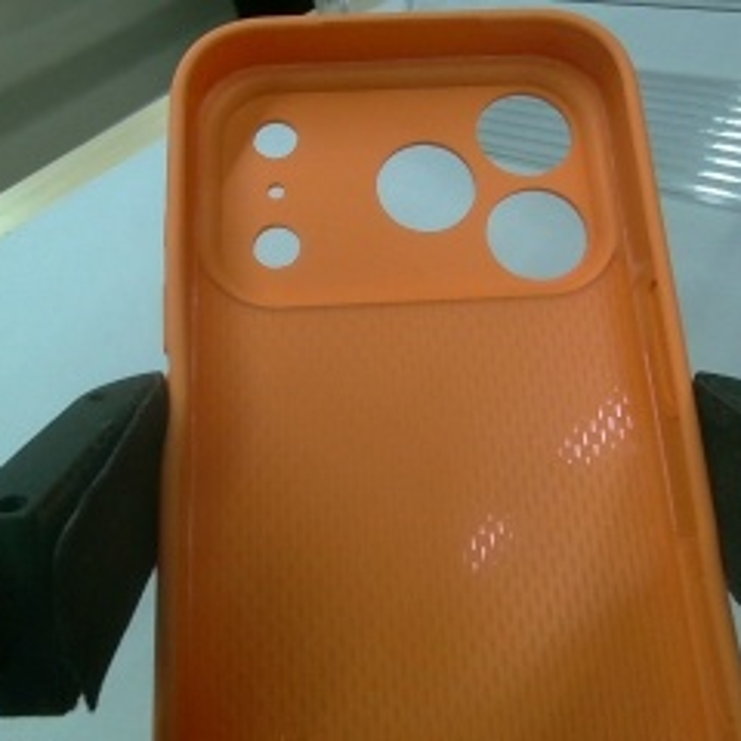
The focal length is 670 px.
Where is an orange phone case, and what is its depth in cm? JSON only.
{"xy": [439, 563], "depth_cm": 8.7}
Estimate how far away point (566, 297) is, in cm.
9.7
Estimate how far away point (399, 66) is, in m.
0.10
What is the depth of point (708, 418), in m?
0.09
